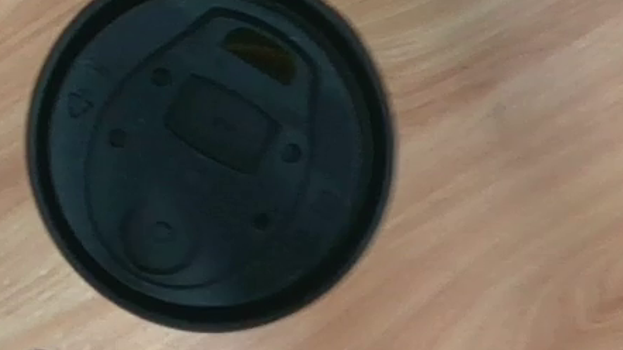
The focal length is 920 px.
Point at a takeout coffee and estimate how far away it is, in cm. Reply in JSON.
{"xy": [210, 144], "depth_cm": 21.1}
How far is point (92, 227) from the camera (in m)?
0.211
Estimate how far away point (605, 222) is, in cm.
31.4
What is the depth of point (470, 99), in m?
0.308
